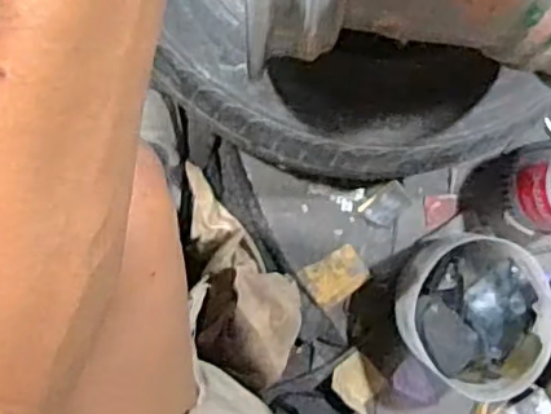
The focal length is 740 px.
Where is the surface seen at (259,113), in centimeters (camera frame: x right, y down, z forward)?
(-1.4, -8.0, 64.7)

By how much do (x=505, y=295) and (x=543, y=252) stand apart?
0.091 m

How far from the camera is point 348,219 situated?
82.0 centimetres

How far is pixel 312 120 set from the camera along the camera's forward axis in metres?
0.653

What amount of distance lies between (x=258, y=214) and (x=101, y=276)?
0.517 metres

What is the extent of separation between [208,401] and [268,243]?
316mm

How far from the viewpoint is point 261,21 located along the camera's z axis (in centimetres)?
43.3

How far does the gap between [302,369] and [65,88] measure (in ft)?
2.013

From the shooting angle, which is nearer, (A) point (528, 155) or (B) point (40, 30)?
(B) point (40, 30)

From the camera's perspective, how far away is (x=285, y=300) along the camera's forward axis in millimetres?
770

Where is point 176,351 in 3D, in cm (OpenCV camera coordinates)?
(-5.6, 8.1, 41.1)

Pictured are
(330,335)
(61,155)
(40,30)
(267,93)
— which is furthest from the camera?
(330,335)

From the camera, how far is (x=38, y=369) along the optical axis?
0.922 ft

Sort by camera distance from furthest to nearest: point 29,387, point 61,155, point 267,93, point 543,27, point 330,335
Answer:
point 330,335
point 267,93
point 543,27
point 29,387
point 61,155

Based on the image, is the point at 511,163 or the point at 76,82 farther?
the point at 511,163

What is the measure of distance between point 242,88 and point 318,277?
25.8cm

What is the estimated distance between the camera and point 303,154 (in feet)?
2.194

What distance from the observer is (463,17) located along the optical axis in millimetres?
463

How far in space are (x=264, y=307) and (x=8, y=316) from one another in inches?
19.78

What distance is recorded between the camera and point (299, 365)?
80.3 cm

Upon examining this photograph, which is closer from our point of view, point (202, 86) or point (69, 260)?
point (69, 260)

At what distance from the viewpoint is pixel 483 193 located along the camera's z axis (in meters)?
0.834

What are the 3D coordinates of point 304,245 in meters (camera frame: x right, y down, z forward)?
(0.032, 0.042, 0.811)
